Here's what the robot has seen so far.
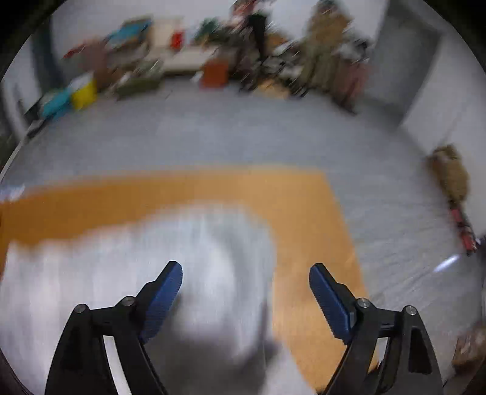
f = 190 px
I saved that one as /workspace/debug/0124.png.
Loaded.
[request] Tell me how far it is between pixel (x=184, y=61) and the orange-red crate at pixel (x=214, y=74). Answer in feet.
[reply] 1.5
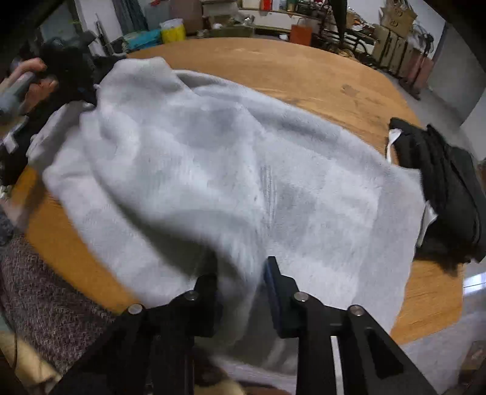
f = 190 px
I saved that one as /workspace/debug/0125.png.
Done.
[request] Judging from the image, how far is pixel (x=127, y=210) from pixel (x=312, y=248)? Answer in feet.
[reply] 0.5
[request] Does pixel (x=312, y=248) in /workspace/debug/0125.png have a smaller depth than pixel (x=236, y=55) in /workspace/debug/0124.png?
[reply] yes
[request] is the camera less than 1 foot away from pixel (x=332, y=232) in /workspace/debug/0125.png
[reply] yes
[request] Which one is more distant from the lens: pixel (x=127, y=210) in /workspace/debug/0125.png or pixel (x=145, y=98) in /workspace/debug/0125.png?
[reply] pixel (x=145, y=98) in /workspace/debug/0125.png
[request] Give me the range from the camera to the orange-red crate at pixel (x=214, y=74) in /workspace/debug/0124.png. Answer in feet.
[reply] 5.0
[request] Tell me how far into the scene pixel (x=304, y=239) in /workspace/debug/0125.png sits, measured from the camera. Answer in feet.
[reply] 0.4
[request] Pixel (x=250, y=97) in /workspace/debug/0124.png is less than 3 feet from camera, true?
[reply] no
